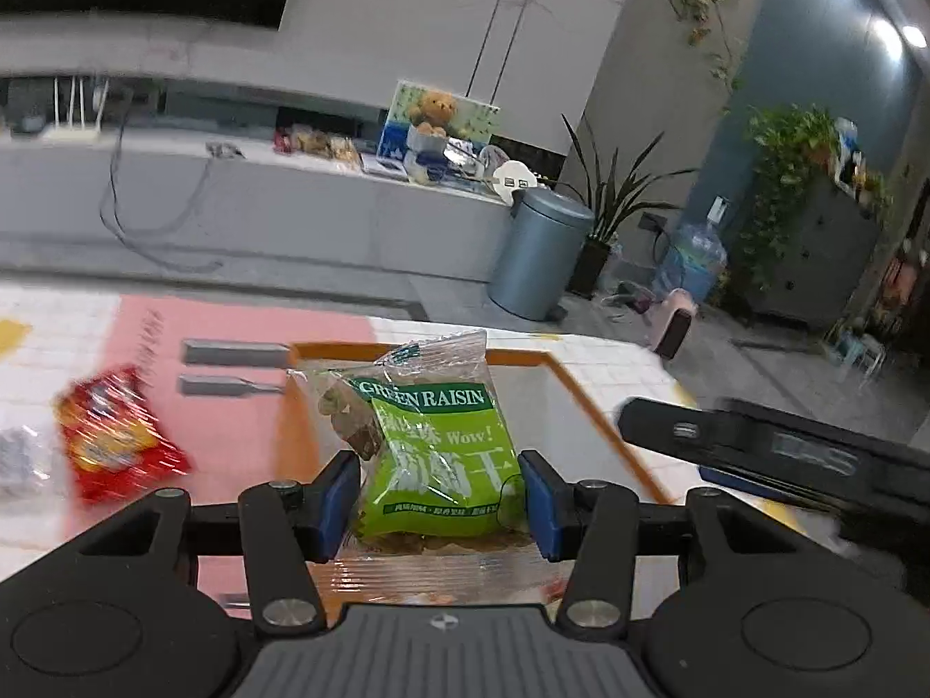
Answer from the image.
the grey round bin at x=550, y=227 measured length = 1.4 feet
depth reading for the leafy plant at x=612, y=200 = 6.3 feet
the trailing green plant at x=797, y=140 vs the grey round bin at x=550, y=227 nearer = The grey round bin
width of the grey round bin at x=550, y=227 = 0.8 feet
